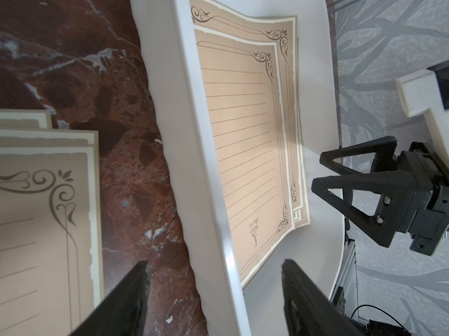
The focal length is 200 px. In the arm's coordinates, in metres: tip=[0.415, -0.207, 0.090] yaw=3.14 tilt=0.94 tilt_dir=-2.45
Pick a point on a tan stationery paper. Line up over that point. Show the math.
Tan stationery paper: pixel (19, 268)
Going straight down, the gripper lands at: (142, 236)
Offset right in the image: about -0.066 m
Offset up in the image: about -0.001 m
Image right, in the arm's axes = (cos(yaw), sin(yaw)) = (cos(3.14), sin(3.14)) = (-1.000, 0.002)
Image up, in the arm's axes = (-sin(yaw), cos(yaw)) = (-0.002, -1.000)
Move = offset right * image right + offset up * image up = -0.066 * (-1.000, 0.002) + (-0.001) * (-0.002, -1.000) = (0.066, 0.001) m
Target = tip + move = (0.415, -0.207) + (0.066, 0.001) = (0.481, -0.206) m
Length of the move = sqrt(0.066^2 + 0.001^2) = 0.066 m
Already lined up (within 0.02 m)? 0.066 >= 0.02, so no
